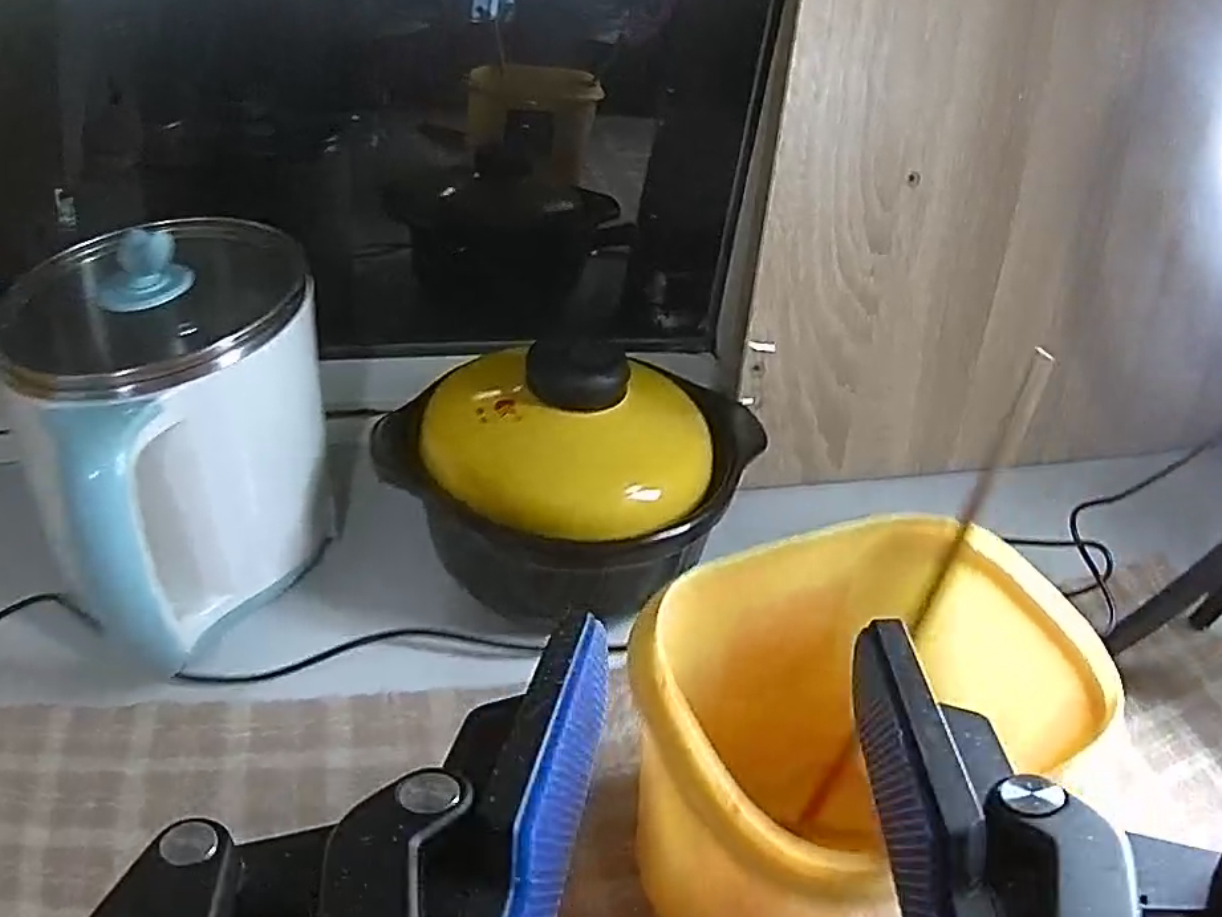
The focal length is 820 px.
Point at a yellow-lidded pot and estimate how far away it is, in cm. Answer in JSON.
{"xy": [571, 441], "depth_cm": 36.3}
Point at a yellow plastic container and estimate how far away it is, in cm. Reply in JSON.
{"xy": [739, 662], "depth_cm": 26.8}
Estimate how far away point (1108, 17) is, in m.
0.44
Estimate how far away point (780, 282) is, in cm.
46.1
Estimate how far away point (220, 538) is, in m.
0.31
